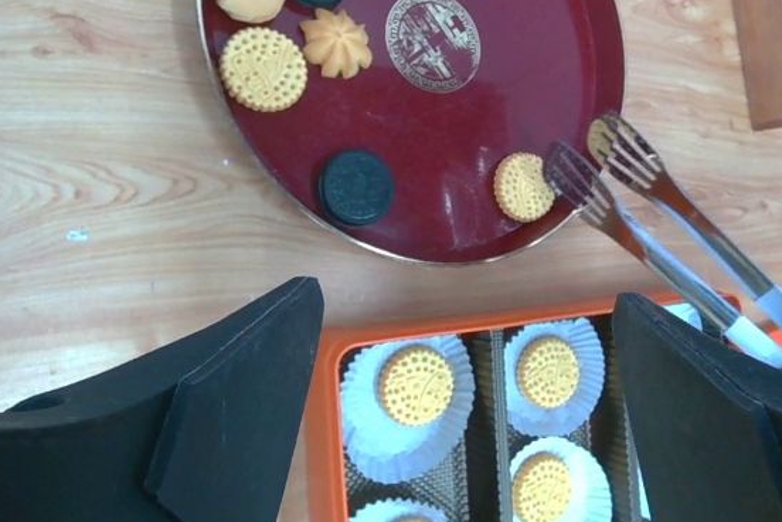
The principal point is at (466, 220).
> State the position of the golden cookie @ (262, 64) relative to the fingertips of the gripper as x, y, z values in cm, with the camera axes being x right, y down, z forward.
[-11.5, -10.7, 19.6]
